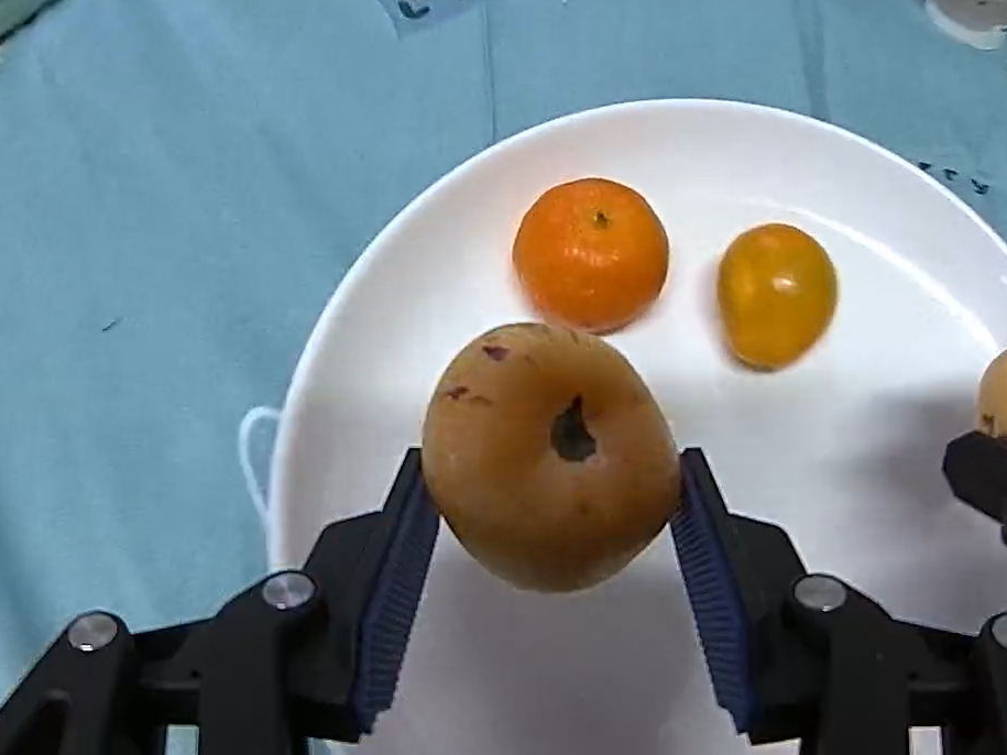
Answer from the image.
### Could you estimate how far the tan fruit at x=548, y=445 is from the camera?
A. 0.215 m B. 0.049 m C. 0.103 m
C

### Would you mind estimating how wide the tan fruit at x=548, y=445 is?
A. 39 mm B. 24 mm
A

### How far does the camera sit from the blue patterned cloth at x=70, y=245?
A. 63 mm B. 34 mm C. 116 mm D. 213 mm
D

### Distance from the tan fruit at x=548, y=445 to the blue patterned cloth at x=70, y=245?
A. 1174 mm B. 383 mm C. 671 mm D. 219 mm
D

